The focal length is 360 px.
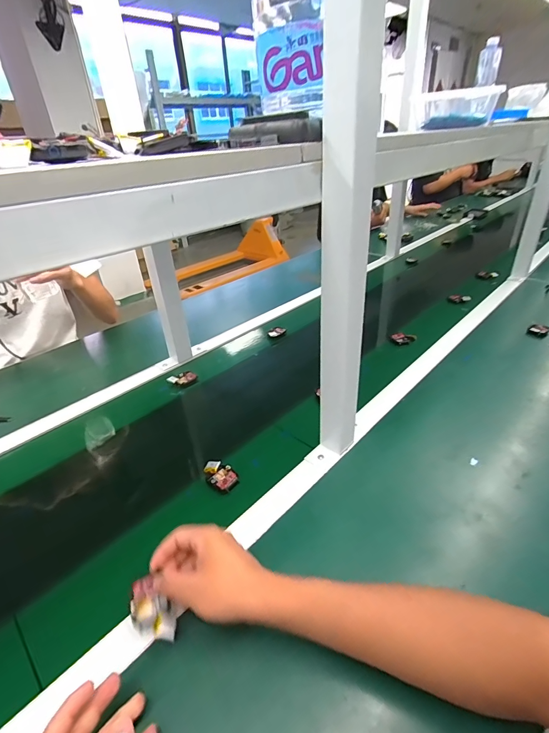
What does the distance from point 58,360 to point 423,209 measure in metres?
1.66

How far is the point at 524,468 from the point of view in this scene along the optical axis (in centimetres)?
50.7

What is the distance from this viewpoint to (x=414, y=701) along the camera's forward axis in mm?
306

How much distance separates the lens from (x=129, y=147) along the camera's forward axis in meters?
0.32

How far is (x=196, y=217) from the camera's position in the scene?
11.74 inches

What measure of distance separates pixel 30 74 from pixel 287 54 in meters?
2.28

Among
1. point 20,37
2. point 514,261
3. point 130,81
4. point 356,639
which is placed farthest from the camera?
point 20,37

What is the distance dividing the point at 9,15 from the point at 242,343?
2178 millimetres

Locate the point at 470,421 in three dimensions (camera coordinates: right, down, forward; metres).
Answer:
(0.331, 0.092, 0.612)

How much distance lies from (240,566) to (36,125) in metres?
2.59

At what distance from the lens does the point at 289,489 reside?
511mm

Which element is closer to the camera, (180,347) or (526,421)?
(526,421)

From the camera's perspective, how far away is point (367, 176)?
0.37 m

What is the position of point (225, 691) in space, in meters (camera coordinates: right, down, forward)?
(-0.043, 0.285, 0.319)

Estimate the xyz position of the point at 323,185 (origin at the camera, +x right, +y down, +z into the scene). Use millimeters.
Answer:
(52, -191, 384)

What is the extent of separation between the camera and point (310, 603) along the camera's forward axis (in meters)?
0.32

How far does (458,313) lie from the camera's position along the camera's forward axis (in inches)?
38.78

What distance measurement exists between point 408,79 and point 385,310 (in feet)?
2.42

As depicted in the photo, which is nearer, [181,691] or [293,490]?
[181,691]

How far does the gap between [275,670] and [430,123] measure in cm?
89.5

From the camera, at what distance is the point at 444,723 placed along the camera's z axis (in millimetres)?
294

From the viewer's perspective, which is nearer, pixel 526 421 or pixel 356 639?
pixel 356 639

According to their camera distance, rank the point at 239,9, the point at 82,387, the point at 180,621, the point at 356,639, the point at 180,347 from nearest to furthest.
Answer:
the point at 356,639 → the point at 180,621 → the point at 239,9 → the point at 180,347 → the point at 82,387
